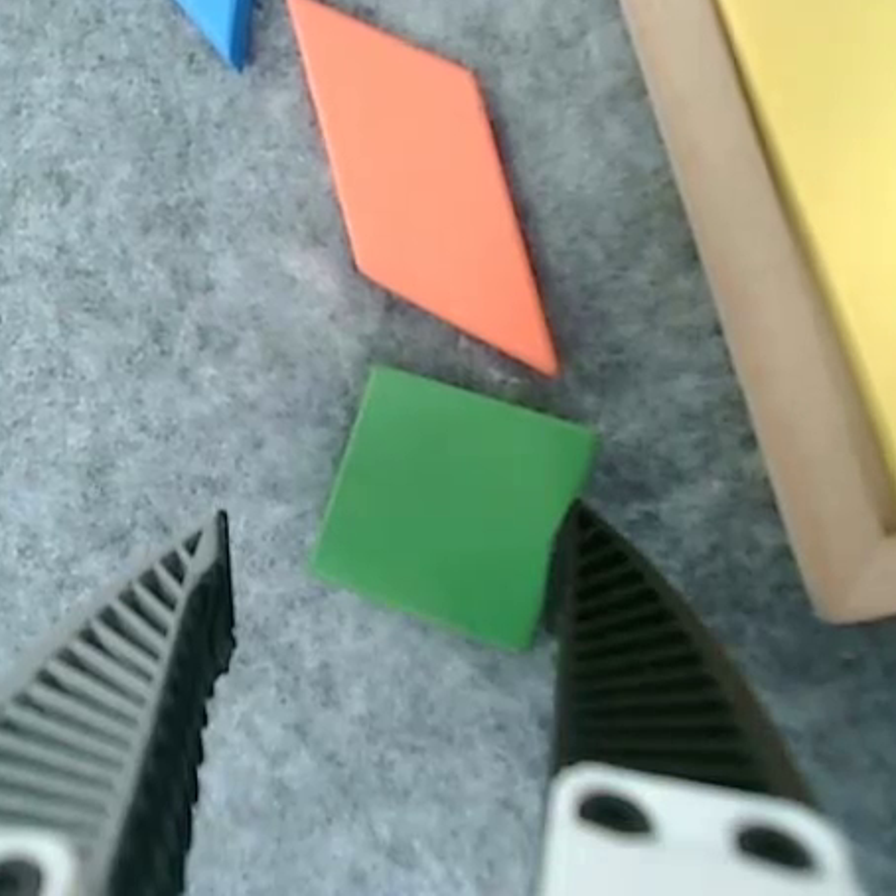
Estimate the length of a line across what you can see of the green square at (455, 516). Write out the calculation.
Actual size ≈ 3.5 cm
Opposite edges: (424, 619), (491, 400)
Size in the image = √((491 − 424)² + (619 − 400)²) = 229 px
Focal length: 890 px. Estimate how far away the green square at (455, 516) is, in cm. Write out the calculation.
Distance from the camera = focal length × actual size / size in the image = 890 × 3.5 / 229 = 13.6 cm
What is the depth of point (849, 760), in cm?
12.9
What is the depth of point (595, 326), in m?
0.14
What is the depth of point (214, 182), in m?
0.16
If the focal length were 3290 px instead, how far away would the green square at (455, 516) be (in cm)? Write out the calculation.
Distance from the camera = focal length × actual size / size in the image = 3290 × 3.5 / 229 = 50.3 cm
